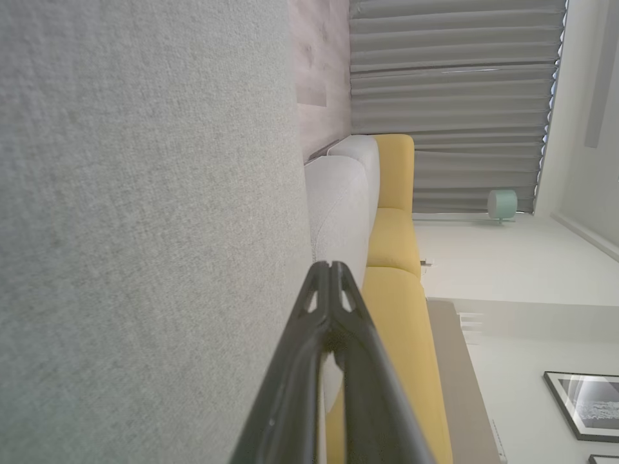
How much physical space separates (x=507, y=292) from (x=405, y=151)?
1390 millimetres

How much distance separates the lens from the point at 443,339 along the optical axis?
1582 mm

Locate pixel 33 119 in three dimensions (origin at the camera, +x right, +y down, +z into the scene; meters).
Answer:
(-0.087, -0.035, 0.101)

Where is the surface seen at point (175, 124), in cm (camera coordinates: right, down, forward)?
(-6.6, -5.3, 16.0)

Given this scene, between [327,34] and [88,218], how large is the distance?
2482 millimetres

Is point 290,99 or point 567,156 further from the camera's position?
point 567,156

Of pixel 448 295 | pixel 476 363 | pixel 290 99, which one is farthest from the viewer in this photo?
pixel 448 295

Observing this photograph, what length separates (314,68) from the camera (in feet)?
6.21

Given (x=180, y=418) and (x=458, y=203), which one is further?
(x=458, y=203)

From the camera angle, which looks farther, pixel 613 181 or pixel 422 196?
pixel 422 196

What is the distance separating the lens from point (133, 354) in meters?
0.14

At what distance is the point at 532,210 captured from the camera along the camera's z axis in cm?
330.4

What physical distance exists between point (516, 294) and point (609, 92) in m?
2.14

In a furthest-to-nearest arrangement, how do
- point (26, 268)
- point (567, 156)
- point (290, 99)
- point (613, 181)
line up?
point (567, 156) > point (613, 181) > point (290, 99) > point (26, 268)

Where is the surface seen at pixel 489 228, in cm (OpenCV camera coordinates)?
(178.5, -3.6, 302.1)

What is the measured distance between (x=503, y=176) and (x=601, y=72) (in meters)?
1.19

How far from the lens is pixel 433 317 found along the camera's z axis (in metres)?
1.77

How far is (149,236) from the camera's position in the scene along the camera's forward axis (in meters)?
0.14

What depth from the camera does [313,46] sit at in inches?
71.72

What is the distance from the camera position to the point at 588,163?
2.77m

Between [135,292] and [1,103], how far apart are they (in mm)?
79

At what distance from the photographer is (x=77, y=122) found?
114mm

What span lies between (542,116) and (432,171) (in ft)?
3.78
